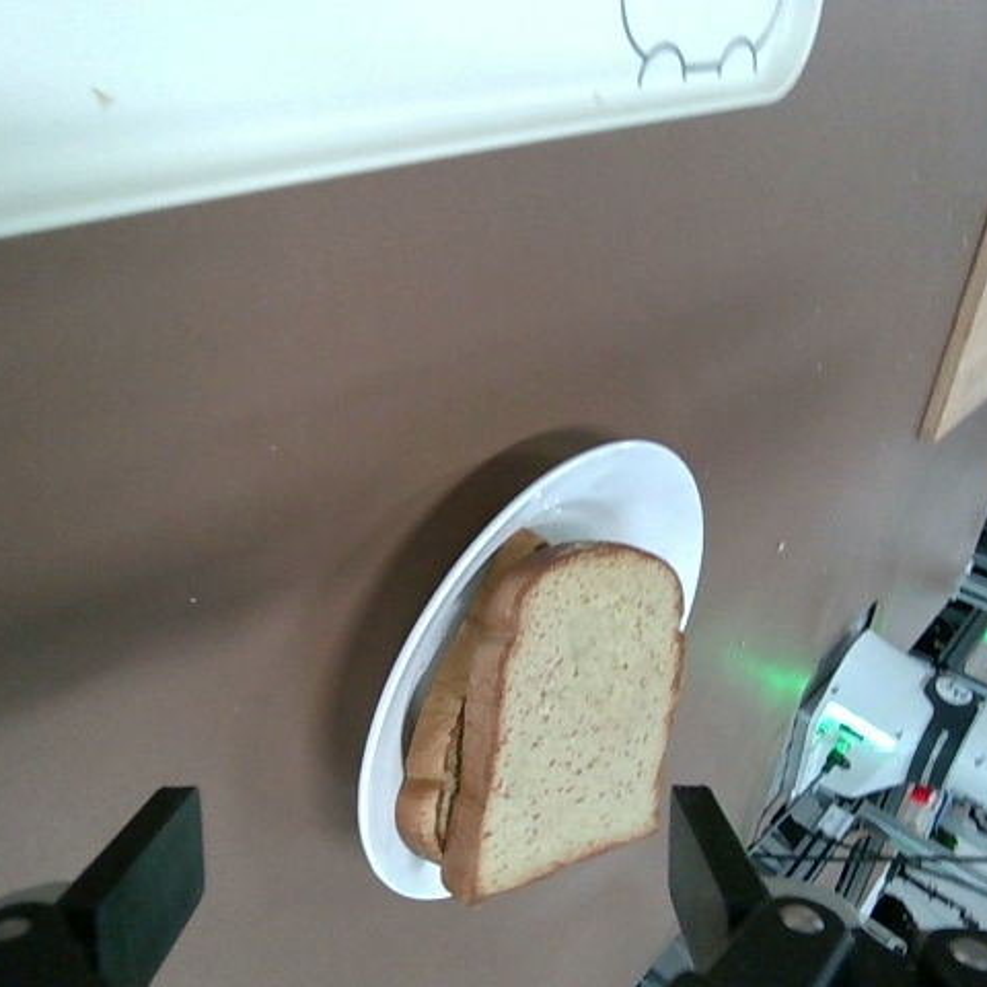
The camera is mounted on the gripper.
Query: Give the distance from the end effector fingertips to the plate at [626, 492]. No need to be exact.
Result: about 21 centimeters
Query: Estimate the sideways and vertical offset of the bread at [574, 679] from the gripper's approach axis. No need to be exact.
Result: right by 5 centimeters / down by 2 centimeters
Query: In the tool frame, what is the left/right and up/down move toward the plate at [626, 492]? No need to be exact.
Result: right by 7 centimeters / up by 5 centimeters
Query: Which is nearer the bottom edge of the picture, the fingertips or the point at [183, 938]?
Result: the point at [183, 938]
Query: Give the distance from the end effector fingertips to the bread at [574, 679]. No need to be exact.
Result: about 16 centimeters
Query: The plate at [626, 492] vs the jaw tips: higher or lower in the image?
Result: higher
